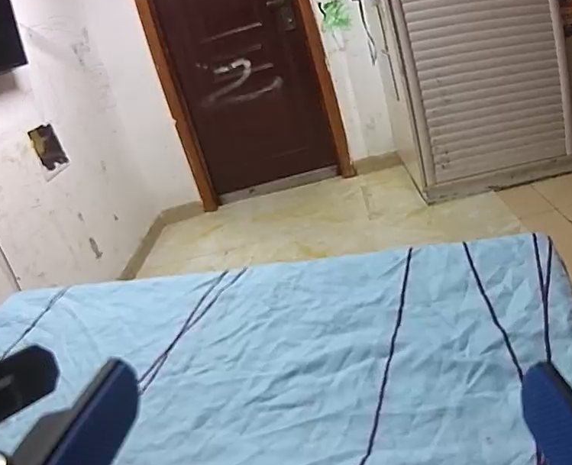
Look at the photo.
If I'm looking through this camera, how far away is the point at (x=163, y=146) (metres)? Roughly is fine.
Its depth is about 2.7 m.
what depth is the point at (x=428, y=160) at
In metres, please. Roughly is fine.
Roughly 2.0 m from the viewpoint.
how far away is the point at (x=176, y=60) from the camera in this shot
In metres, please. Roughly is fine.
2.5 m, roughly.
